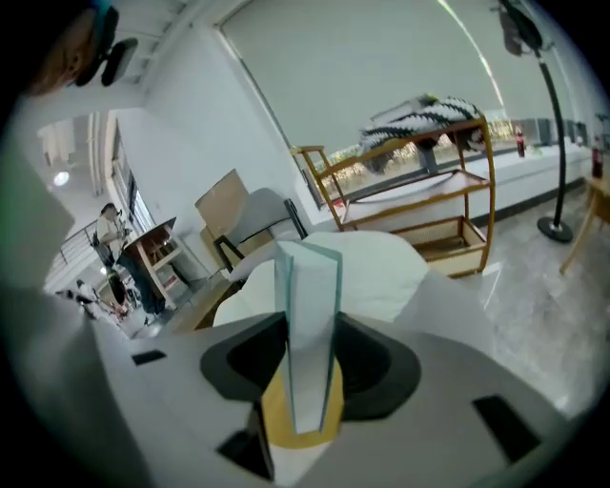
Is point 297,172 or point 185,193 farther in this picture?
point 185,193

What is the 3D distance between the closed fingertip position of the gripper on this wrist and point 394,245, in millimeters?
339

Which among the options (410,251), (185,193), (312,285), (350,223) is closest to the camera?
(312,285)

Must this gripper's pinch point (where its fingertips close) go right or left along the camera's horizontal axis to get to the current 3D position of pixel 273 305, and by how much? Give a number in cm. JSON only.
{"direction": "left", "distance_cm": 13.9}

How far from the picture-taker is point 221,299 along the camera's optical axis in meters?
1.081

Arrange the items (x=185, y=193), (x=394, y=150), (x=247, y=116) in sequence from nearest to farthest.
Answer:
(x=394, y=150) < (x=247, y=116) < (x=185, y=193)

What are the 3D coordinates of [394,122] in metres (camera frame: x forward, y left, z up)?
(0.336, -0.262, 0.391)

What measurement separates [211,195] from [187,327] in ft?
3.646

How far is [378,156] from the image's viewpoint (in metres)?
0.614

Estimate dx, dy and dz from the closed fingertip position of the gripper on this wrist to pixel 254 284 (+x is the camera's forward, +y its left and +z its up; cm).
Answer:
(45.0, 22.3, -10.6)

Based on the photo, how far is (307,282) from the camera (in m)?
0.087

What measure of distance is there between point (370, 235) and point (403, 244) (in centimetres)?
9.7

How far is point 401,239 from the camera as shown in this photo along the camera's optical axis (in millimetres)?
355

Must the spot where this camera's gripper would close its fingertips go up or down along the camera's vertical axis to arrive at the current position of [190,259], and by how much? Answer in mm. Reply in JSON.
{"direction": "down", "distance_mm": 111}

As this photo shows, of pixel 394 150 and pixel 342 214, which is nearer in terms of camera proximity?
pixel 394 150

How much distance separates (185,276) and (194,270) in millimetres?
495

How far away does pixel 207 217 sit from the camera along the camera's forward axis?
1.171m

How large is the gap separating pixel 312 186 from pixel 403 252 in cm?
94.8

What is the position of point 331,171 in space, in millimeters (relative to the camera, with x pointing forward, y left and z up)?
(481, -71, 268)

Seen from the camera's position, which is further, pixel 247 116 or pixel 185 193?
pixel 185 193

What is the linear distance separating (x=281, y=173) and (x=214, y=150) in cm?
62.4

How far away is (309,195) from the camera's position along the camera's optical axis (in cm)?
107.7

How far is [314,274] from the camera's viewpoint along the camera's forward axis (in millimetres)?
88

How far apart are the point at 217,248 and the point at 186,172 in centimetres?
102.2

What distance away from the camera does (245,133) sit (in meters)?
0.775

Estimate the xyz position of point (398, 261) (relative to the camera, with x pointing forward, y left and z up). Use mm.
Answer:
(330, -220, -40)

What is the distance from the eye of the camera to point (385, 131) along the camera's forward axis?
0.364 meters
